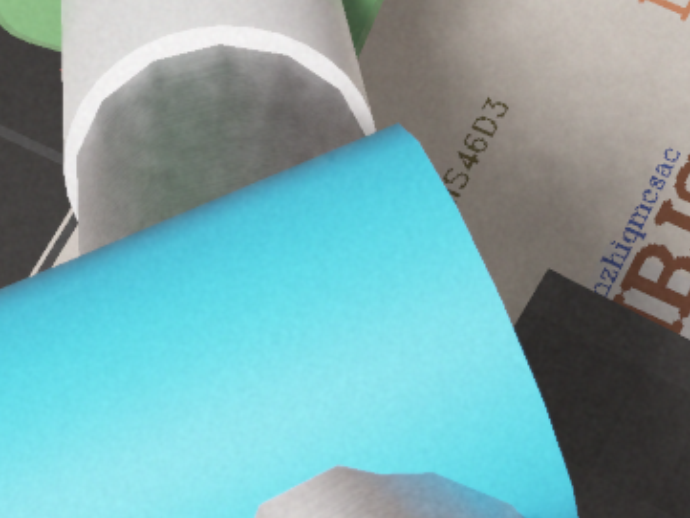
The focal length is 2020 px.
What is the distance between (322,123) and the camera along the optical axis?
321 millimetres

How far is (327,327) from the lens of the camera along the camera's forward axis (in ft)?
0.847

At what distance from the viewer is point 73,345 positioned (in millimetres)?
263

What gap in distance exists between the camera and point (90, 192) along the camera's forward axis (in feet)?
1.054

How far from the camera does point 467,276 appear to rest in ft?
0.850

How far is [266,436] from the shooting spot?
25.6cm

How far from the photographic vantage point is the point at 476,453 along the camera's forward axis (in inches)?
10.21

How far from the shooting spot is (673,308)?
0.580 meters

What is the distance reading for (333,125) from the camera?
0.324 meters
